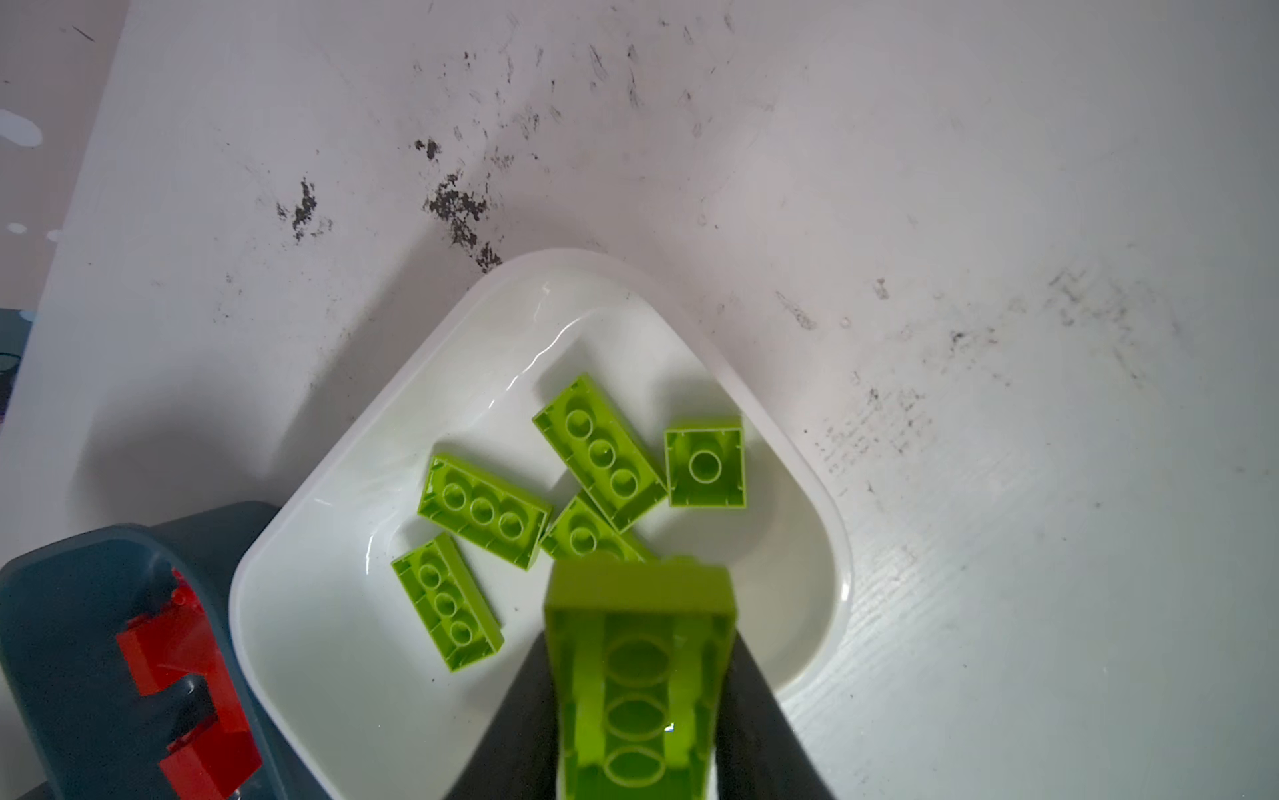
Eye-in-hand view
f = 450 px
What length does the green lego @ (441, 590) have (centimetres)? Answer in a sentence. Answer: In real life, the green lego @ (441, 590) is about 6.3 centimetres long.
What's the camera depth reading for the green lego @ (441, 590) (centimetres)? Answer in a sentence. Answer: The distance between the lens and the green lego @ (441, 590) is 23.1 centimetres.
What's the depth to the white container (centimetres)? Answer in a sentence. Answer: Judging by eye, the white container is 22.7 centimetres from the camera.
